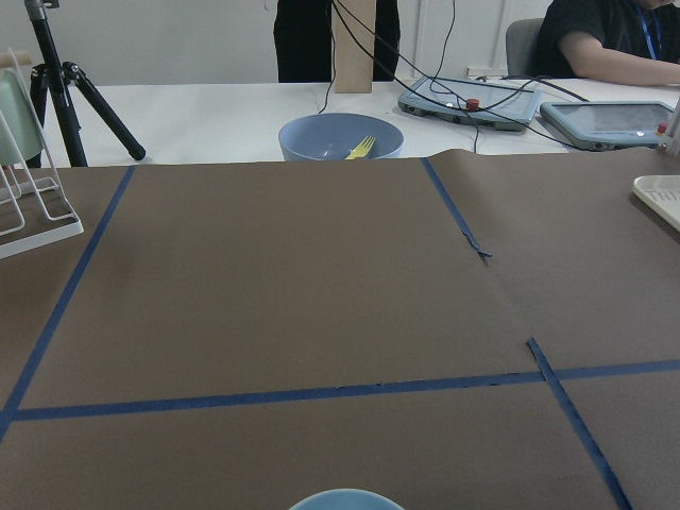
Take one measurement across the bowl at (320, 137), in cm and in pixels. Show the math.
Real size: about 19.6 cm
Opposite edges: (278, 136), (403, 136)
Apparent size = 403 - 278 = 125 px
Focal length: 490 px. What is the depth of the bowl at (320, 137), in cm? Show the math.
Distance from the camera = focal length * real size / apparent size = 490 * 19.6 / 125 = 76.8 cm
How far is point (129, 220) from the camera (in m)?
0.551
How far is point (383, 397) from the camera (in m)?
0.368
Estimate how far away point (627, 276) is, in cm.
49.1
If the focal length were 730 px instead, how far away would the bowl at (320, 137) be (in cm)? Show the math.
Distance from the camera = focal length * real size / apparent size = 730 * 19.6 / 125 = 114.5 cm
